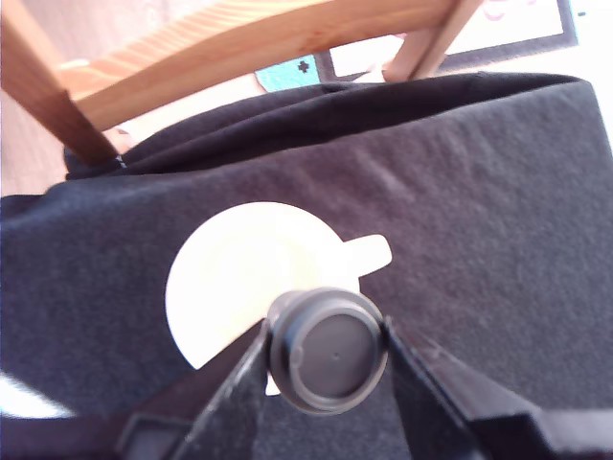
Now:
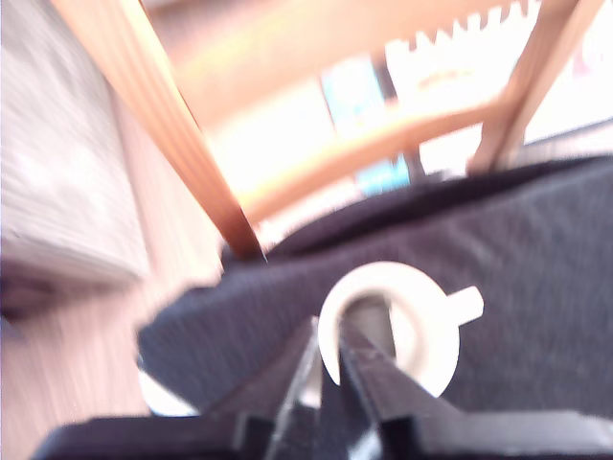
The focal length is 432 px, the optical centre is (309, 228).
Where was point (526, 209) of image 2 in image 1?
[447, 134]
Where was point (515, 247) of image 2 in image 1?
[431, 179]
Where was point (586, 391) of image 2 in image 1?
[485, 345]
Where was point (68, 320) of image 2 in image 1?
out of view
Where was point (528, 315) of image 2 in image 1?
[435, 260]
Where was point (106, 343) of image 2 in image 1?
out of view
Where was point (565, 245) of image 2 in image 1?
[485, 181]
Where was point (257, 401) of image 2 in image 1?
on the gripper
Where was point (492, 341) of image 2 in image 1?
[393, 289]
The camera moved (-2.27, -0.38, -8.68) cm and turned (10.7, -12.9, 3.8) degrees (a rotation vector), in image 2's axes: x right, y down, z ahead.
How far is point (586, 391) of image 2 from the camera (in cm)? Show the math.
In image 1: (485, 345)
Lens distortion: small
Corrected for the turn = (485, 345) rotated by (-10.7, 12.9, -3.8) degrees = (645, 443)
Parallax in x = 645 - 586 = 59 px
Pixels from centre = 645 - 309 = 336 px
Depth = (focal length × move right - pixels from centre × move ahead) / parallax = (432 × (-2.27) - 336 × (-8.68)) / 59 = (-980.64 - (-2916.48)) / 59 = 1935.84 / 59 = 32.8 cm
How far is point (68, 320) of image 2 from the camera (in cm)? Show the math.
In image 1: out of view, so can't triangulate
Depth ≈ 102.7 cm
